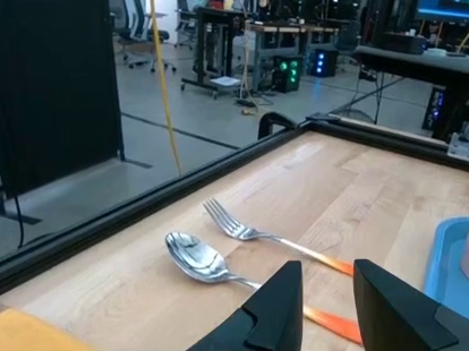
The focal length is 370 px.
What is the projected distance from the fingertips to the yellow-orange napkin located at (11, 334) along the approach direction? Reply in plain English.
Moving straight along its axis, the tool tip reaches the level of the yellow-orange napkin located at (11, 334) after 0.107 m.

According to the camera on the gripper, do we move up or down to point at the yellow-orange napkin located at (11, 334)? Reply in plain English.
To face the yellow-orange napkin located at (11, 334) head-on, the arm should shift in its camera frame down.

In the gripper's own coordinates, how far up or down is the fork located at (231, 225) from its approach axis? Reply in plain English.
The up/down offset of the fork located at (231, 225) from the tool axis, in the gripper's frame, is 0.104 m down.

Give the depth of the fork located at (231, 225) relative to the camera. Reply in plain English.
In camera coordinates, the fork located at (231, 225) has a depth of 0.410 m.

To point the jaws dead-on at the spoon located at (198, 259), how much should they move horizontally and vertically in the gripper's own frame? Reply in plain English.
In the gripper's own frame, pointing the fingers straight at the spoon located at (198, 259) calls for a shift of 0.094 m left and 0.101 m down.

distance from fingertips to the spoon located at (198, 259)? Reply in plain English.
The spoon located at (198, 259) is located 0.241 m from the end effector's fingertips.

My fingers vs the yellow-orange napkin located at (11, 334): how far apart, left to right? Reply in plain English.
Compared with the fingertips, the yellow-orange napkin located at (11, 334) sits off to the side by 0.202 m left.

